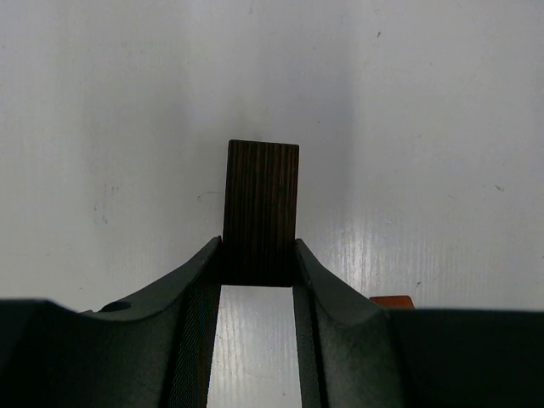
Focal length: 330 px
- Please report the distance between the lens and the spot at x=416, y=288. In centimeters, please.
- 23 centimetres
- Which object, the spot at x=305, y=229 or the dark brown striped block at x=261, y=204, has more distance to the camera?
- the spot at x=305, y=229
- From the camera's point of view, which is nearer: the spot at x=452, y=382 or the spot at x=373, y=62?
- the spot at x=452, y=382
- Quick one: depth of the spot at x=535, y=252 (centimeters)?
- 23 centimetres
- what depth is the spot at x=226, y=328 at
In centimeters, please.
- 23 centimetres
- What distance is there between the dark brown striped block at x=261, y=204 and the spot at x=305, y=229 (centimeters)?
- 10 centimetres
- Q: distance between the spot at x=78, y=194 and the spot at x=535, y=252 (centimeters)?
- 32 centimetres
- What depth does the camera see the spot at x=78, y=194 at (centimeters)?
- 22 centimetres
